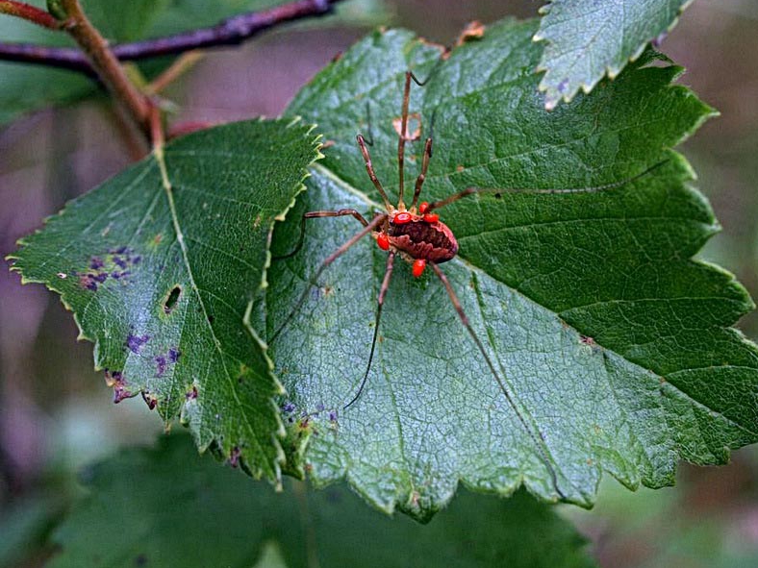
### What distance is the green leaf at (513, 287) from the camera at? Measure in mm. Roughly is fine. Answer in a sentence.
From where the picture was taken, the green leaf at (513, 287) is about 82 mm away.

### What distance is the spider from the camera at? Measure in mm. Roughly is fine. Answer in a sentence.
From where the picture was taken, the spider is about 84 mm away.

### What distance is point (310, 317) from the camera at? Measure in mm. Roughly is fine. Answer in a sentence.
From where the picture was taken, point (310, 317) is about 81 mm away.

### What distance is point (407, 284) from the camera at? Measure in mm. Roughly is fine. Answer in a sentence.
From where the picture was taken, point (407, 284) is about 85 mm away.

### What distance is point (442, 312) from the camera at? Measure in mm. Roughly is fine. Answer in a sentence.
From where the picture was taken, point (442, 312) is about 83 mm away.

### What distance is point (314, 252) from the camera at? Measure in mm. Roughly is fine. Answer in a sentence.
From where the picture was taken, point (314, 252) is about 83 mm away.

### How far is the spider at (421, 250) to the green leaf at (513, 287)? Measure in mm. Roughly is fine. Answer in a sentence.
Going straight from the spider at (421, 250) to the green leaf at (513, 287) covers 8 mm.

